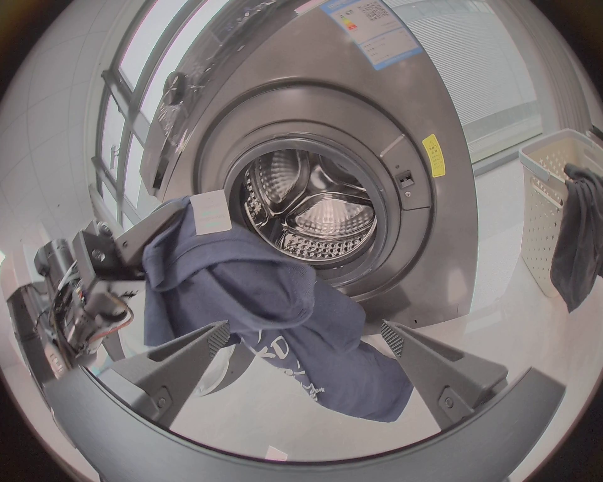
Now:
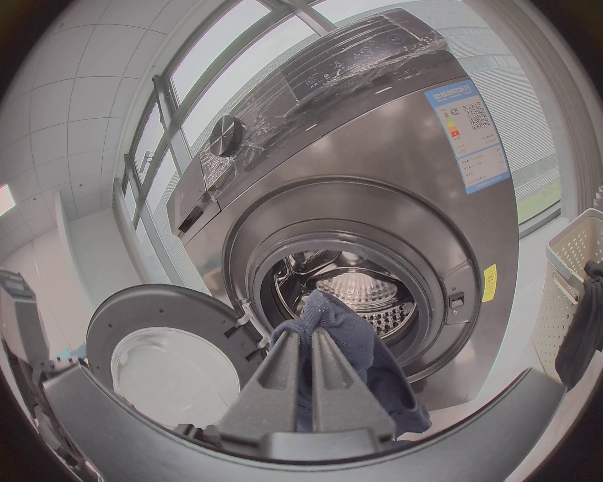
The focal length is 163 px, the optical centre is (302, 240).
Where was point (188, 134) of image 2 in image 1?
[147, 113]
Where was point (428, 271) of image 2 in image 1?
[366, 153]
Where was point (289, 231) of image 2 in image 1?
[238, 149]
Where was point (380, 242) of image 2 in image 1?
[312, 133]
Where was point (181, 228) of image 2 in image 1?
[155, 185]
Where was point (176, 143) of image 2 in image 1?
[138, 127]
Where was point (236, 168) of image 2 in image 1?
[186, 110]
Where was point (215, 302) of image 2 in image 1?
hidden
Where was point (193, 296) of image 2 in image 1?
hidden
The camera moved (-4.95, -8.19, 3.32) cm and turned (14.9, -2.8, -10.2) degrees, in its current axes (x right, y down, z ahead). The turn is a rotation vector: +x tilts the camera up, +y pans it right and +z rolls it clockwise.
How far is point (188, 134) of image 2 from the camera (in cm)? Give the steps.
In image 1: (147, 113)
Lens distortion: too large to triangulate
Depth ≈ 119.1 cm
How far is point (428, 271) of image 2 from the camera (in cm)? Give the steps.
In image 1: (366, 153)
Lens distortion: too large to triangulate
Depth ≈ 16.7 cm
